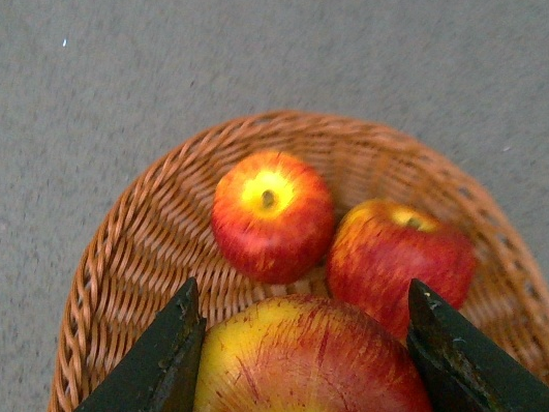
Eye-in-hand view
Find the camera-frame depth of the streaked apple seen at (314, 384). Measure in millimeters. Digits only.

79

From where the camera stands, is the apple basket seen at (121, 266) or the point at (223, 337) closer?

point at (223, 337)

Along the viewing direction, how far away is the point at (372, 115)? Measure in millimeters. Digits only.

327

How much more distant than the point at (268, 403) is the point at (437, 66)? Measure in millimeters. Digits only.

272

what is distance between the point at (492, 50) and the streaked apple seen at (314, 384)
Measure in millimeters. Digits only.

375

